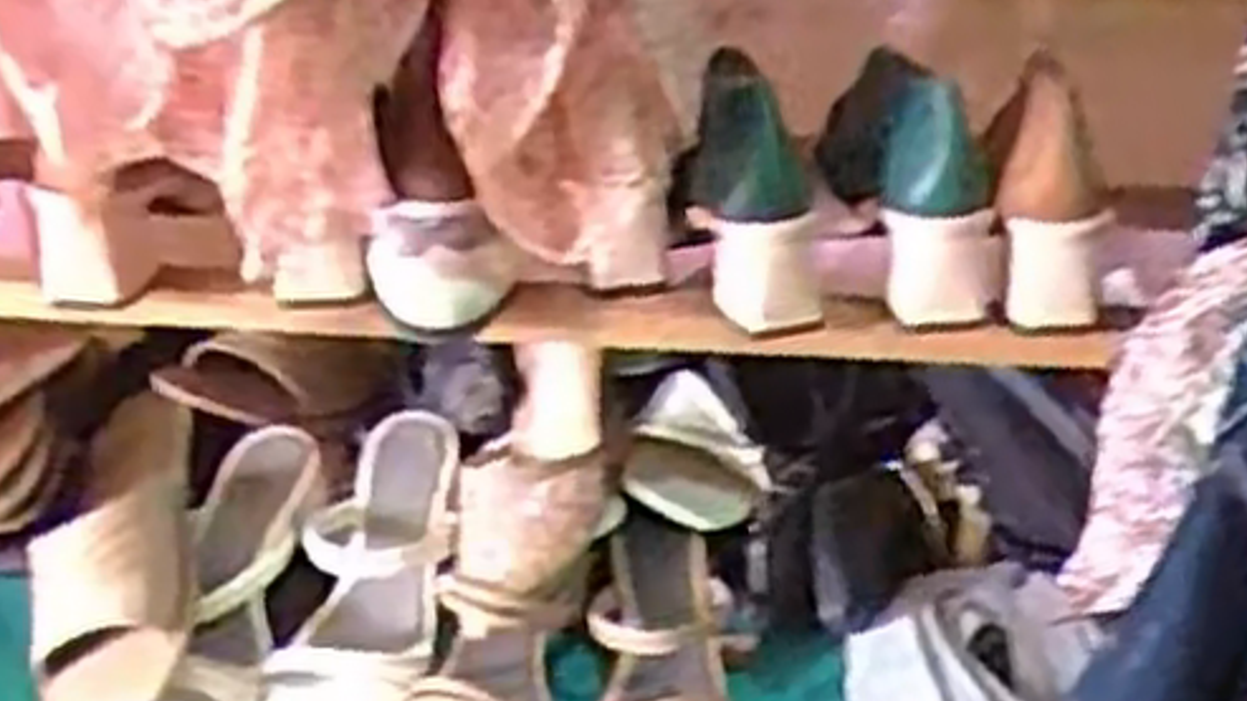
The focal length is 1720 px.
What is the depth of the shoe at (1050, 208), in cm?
94.4
